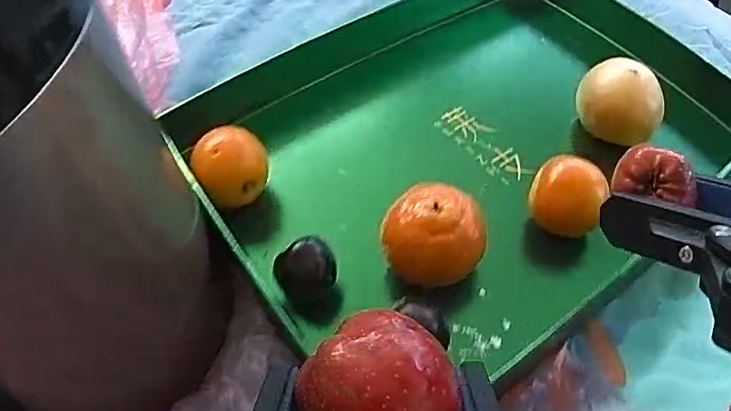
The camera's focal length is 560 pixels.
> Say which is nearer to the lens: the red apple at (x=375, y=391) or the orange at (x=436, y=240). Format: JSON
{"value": "red apple"}
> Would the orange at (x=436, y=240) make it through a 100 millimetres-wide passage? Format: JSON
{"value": true}
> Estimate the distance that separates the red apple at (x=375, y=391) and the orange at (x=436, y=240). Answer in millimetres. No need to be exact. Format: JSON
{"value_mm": 134}
